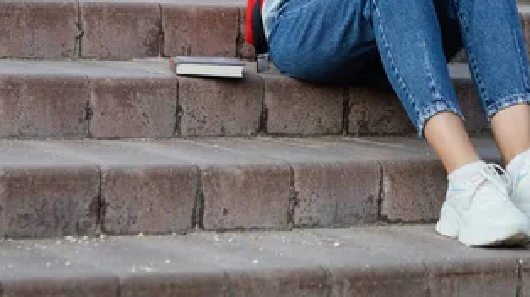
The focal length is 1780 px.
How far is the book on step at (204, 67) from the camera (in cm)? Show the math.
Edges: (172, 65), (244, 69)
Physical span ≈ 19.3 cm
Apparent span = √((244 - 172)² + (69 - 65)²) = 72 px
Distance = focal length · physical span / apparent span = 1780 · 19.3 / 72 = 477.1 cm
